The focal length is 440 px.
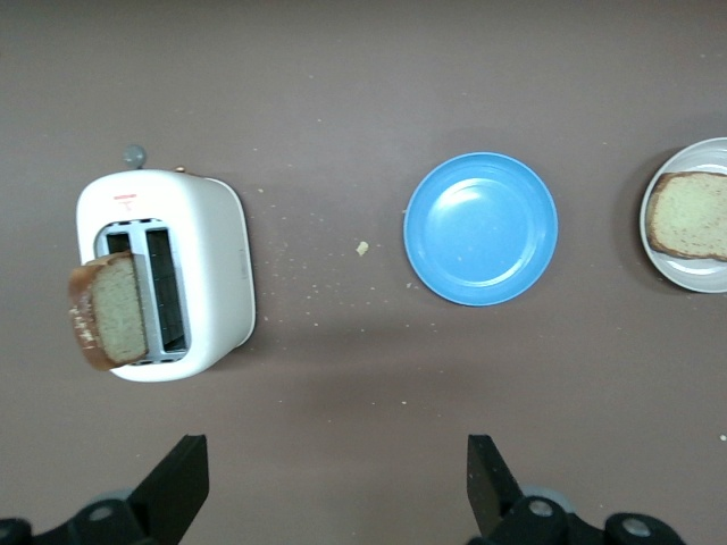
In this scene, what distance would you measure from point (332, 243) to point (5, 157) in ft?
1.516

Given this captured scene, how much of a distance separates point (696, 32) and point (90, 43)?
0.787m

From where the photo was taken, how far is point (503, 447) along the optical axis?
2.060 feet

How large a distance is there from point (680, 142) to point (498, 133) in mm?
241

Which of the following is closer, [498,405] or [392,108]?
[392,108]

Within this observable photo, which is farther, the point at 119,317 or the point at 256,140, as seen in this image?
the point at 256,140

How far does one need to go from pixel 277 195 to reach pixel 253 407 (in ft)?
0.989

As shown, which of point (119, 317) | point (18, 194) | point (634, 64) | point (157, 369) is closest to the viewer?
point (119, 317)

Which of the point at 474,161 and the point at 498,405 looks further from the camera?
the point at 498,405

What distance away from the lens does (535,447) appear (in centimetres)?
62.7

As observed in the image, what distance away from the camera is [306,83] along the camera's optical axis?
22.69 inches

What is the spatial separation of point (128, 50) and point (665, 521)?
3.268 ft

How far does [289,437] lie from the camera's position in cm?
63.4

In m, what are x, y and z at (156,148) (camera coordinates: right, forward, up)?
(-0.285, 0.591, 0.175)

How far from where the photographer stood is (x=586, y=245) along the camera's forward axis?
59.2 centimetres

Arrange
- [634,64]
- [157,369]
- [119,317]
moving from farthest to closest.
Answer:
1. [634,64]
2. [157,369]
3. [119,317]

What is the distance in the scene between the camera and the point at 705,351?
1.983 ft

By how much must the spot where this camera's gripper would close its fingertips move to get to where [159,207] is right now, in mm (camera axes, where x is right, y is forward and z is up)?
(-198, 274, 133)

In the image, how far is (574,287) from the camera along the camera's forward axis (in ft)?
1.965

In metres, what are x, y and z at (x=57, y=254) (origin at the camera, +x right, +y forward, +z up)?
(-0.434, 0.610, 0.031)

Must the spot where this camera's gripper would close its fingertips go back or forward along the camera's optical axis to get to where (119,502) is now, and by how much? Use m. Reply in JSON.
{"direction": "back", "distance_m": 0.057}

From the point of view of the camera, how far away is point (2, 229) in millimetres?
608

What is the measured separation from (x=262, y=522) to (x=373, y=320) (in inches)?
13.77

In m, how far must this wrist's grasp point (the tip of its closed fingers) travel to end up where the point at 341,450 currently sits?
0.507

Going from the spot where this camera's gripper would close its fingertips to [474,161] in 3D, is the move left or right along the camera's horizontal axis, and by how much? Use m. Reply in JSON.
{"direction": "right", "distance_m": 0.148}

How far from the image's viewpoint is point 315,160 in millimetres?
588

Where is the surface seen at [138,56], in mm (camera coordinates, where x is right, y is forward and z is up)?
(-304, 577, 293)
